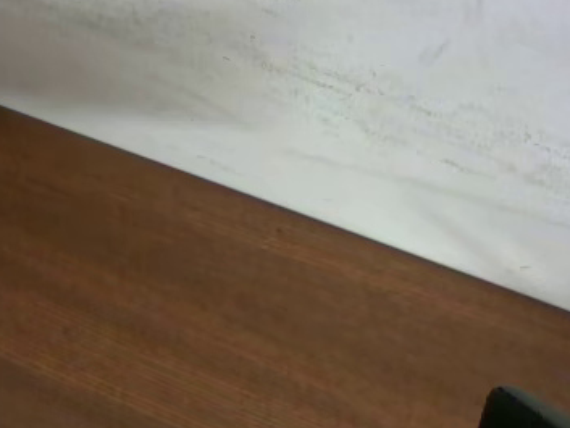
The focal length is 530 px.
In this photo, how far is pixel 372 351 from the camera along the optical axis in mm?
321

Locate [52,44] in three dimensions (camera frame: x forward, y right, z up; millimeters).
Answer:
(269, -123, 90)

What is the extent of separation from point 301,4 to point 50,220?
21.6 centimetres

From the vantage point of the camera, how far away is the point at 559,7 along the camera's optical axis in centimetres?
16.9

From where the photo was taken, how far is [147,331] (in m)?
0.305

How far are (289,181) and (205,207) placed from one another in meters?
0.061

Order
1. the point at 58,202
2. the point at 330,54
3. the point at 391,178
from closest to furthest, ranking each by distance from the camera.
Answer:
1. the point at 330,54
2. the point at 391,178
3. the point at 58,202

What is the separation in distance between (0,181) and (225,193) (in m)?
0.148

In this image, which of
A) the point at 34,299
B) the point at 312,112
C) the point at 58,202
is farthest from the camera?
the point at 58,202

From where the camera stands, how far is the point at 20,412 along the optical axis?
0.278 metres

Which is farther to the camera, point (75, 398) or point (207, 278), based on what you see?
point (207, 278)

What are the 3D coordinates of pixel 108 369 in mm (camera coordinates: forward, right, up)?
(294, -102, -90)

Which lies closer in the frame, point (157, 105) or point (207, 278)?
point (157, 105)

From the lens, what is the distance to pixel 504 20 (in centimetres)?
17.8

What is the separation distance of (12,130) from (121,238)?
11.1cm

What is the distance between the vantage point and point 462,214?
0.953 feet

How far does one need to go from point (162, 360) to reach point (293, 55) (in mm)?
187

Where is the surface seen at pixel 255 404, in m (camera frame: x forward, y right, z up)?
(0.299, -0.017, -0.110)

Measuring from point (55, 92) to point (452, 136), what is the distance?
0.230 metres

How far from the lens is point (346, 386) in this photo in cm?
31.0

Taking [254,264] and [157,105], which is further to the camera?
[254,264]

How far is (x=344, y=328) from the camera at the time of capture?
32.4 cm

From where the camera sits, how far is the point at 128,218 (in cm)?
33.1
